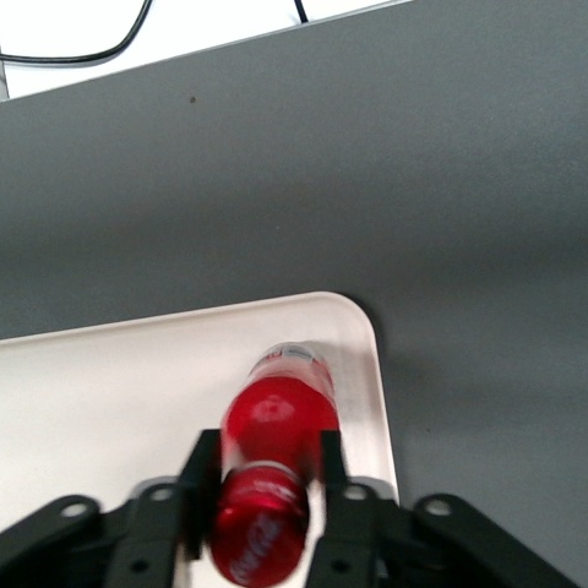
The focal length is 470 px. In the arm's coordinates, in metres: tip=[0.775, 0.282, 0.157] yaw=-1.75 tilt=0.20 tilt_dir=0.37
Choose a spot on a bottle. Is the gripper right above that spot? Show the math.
Bottle: pixel (279, 423)
Going straight down, the gripper lands at: (262, 456)
Offset right in the picture ≈ 0.006 m
Offset up in the picture ≈ 0.012 m
Picture right, in the arm's axes = (cos(yaw), sin(yaw)) = (cos(-1.75), sin(-1.75)) = (-0.178, -0.984)
Picture up, in the arm's axes = (-sin(yaw), cos(yaw)) = (0.984, -0.178)
Move = offset right × picture right + offset up × picture up = 0.006 × (-0.178, -0.984) + 0.012 × (0.984, -0.178) = (0.011, -0.008) m
Goal = tip + move = (0.775, 0.282) + (0.011, -0.008) = (0.786, 0.274) m
Length of the move = √(0.011² + (-0.008)²) = 0.014 m
Lined up (within 0.02 m)? 0.014 < 0.02, so yes
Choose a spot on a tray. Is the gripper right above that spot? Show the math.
Tray: pixel (54, 406)
Going straight down, the gripper lands at: (262, 456)
Offset right in the picture ≈ -0.179 m
Offset up in the picture ≈ -0.015 m, after correcting for the viewing angle (in raw pixels, the point is above the landing spot)
Picture right, in the arm's axes = (cos(yaw), sin(yaw)) = (cos(-1.75), sin(-1.75)) = (-0.178, -0.984)
Picture up, in the arm's axes = (-sin(yaw), cos(yaw)) = (0.984, -0.178)
Move = offset right × picture right + offset up × picture up = -0.179 × (-0.178, -0.984) + (-0.015) × (0.984, -0.178) = (0.017, 0.179) m
Goal = tip + move = (0.775, 0.282) + (0.017, 0.179) = (0.792, 0.461) m
Length of the move = √(0.017² + 0.179²) = 0.180 m
Lined up (within 0.02 m)? 0.180 ≥ 0.02, so no
